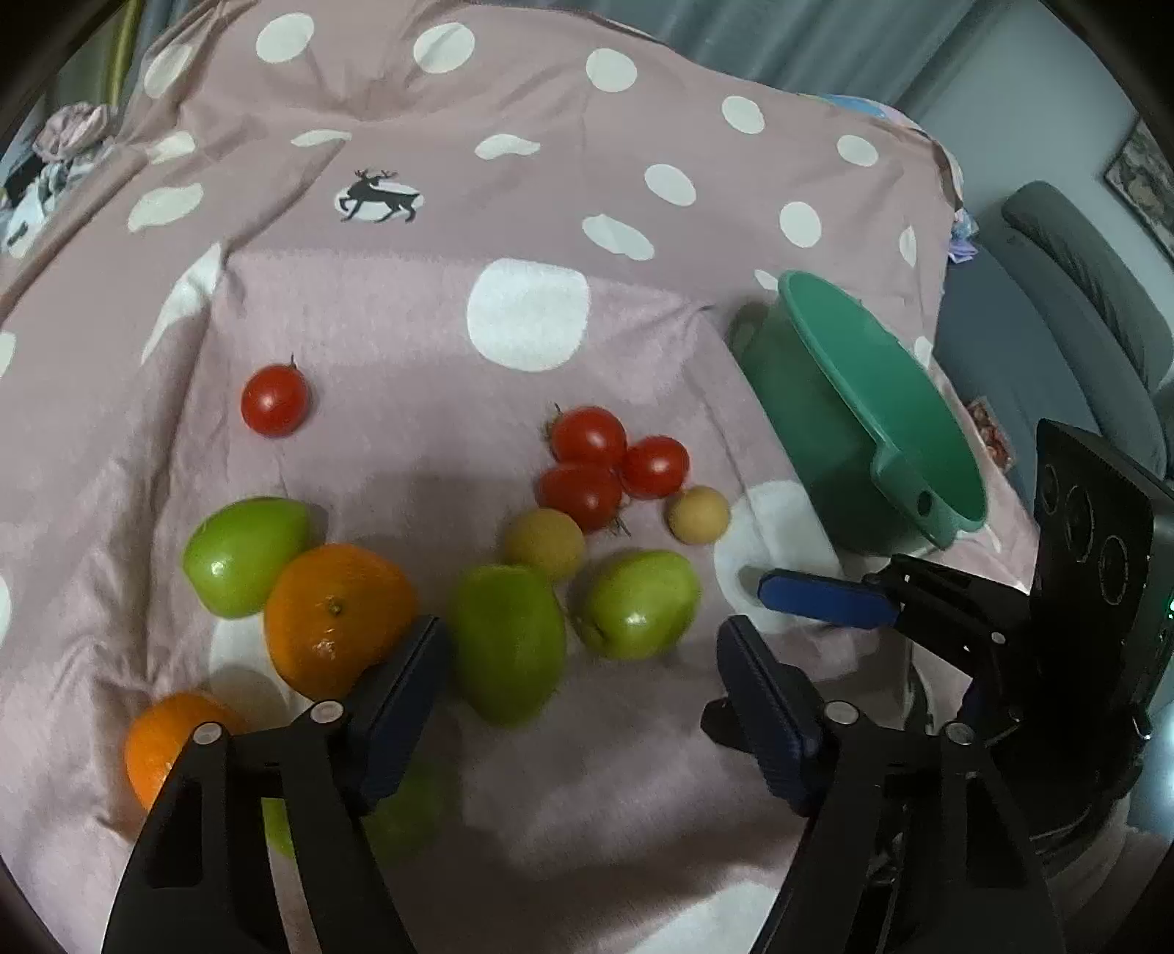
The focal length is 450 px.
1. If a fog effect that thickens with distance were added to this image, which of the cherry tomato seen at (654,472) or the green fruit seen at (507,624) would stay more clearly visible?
the green fruit
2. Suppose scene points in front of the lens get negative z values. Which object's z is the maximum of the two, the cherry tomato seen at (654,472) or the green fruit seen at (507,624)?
the green fruit
